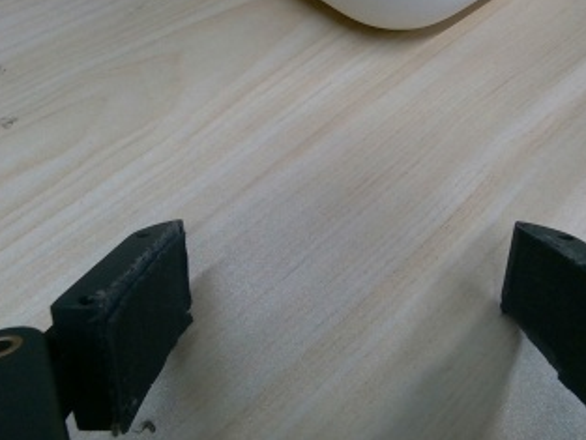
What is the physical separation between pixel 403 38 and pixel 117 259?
151mm

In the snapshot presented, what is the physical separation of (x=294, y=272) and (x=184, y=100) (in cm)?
8.7

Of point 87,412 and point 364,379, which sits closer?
point 87,412

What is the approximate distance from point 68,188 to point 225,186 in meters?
0.054

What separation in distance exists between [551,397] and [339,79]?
0.128 m

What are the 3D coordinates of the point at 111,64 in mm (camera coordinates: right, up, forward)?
(-75, 64, 171)

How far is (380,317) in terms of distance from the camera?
11.4 cm

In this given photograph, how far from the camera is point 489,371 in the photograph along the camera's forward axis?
0.105 meters

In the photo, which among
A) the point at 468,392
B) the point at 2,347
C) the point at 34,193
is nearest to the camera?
the point at 2,347

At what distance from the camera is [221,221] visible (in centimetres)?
13.2

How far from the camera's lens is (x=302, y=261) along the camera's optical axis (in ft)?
0.404

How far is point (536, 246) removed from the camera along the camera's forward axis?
3.14 inches

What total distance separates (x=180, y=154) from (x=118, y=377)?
0.098 metres

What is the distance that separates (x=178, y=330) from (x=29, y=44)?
161 millimetres

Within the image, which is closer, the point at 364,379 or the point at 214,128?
the point at 364,379

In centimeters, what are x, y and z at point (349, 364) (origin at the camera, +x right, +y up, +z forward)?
(1.5, -3.9, 10.8)

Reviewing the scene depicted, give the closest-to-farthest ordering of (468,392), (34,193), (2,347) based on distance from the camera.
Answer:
(2,347), (468,392), (34,193)

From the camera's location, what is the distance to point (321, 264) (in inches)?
4.81

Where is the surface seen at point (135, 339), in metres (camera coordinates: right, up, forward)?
(-0.027, -0.021, 0.072)

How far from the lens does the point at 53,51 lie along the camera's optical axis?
0.177 meters

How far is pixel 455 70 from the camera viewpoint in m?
0.158

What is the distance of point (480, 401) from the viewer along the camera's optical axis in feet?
0.335

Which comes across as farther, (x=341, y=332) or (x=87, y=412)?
(x=341, y=332)
